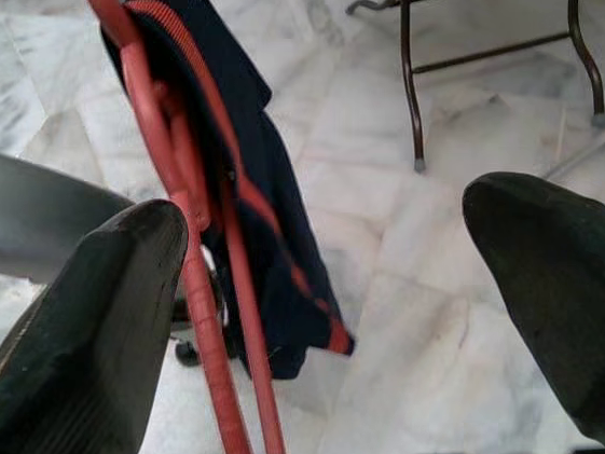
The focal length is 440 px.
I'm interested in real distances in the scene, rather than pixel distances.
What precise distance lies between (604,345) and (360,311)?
0.73 metres

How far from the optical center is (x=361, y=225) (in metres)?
0.86

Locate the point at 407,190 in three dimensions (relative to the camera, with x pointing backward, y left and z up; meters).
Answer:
(-0.894, -0.215, 0.074)

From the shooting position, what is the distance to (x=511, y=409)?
69.1 cm

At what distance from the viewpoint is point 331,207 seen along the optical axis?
34.57 inches

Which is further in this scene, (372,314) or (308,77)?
(308,77)

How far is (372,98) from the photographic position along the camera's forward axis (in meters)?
1.02

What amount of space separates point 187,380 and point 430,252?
1.659 ft

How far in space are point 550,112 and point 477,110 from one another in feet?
0.49

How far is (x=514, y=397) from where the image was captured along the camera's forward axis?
0.70 m

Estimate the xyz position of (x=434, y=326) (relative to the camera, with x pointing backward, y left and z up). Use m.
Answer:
(-0.771, -0.234, -0.177)

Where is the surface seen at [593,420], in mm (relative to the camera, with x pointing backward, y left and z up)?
(-69, -46, -31)

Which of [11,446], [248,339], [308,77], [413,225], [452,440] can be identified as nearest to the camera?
[11,446]

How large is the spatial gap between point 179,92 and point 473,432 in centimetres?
70.0

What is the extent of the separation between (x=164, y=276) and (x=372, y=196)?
0.83 m

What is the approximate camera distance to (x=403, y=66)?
2.918ft

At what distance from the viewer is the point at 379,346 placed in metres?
0.75

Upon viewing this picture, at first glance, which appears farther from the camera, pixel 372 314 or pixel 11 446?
pixel 372 314

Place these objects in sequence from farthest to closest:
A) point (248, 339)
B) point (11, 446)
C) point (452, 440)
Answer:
point (452, 440)
point (248, 339)
point (11, 446)

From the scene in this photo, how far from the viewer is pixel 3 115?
3.817 ft

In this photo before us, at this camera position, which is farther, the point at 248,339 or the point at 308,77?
the point at 308,77

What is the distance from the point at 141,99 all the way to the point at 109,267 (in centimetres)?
12.2

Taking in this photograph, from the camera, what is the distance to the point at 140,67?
17.0 centimetres
